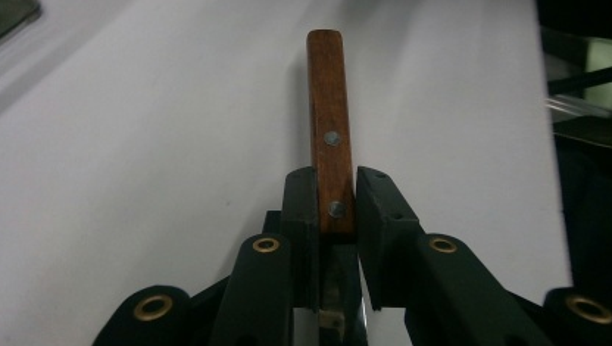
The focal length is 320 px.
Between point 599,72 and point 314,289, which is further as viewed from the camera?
point 599,72

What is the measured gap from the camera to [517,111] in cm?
16.3

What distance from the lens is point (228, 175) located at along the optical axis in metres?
0.127

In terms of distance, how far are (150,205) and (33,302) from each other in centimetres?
4.3

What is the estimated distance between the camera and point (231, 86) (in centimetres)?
15.1

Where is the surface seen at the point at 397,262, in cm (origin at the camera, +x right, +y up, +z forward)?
(2.1, -2.0, 7.2)

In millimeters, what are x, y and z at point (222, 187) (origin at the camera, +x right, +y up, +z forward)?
(-32, -6, 124)

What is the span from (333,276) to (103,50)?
0.152 m

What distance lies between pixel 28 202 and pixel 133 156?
3.7 centimetres

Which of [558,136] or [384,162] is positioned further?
[558,136]

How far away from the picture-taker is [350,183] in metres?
0.094

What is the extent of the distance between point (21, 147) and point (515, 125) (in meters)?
0.218

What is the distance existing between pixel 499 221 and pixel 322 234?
8.4 cm

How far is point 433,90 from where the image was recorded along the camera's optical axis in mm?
164

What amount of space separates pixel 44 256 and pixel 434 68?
0.191 metres

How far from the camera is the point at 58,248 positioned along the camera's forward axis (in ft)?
0.347

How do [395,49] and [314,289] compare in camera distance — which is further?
[395,49]

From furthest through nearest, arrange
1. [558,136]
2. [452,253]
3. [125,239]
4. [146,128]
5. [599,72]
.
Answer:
[599,72]
[558,136]
[146,128]
[125,239]
[452,253]

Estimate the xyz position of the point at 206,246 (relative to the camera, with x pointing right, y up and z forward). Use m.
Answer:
(-0.035, -0.026, 0.111)

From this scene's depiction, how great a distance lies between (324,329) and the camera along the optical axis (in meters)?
0.081

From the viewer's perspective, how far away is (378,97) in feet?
0.516

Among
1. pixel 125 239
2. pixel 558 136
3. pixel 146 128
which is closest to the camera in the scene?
pixel 125 239

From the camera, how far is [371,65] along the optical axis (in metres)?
0.169
